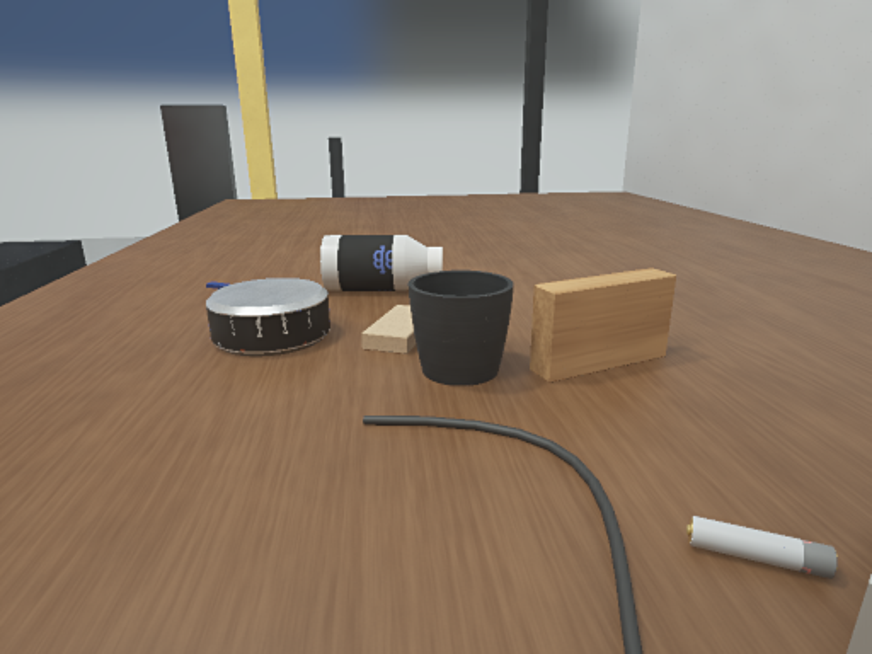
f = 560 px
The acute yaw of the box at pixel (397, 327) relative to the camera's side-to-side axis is 73 deg.
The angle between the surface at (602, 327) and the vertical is 0 deg.
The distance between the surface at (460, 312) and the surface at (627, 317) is 11.1 cm.
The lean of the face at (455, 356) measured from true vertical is 9 deg.
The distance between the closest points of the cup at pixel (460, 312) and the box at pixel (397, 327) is 1.7 cm.
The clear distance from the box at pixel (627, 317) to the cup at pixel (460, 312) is 1.2 cm.
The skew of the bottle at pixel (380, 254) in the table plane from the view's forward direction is 89 deg.
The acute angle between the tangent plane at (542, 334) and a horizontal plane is 90 deg.
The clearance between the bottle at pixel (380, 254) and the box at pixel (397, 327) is 6.4 cm.
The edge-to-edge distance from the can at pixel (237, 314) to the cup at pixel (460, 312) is 7.8 cm.
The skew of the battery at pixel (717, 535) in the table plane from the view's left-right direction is 22 deg.
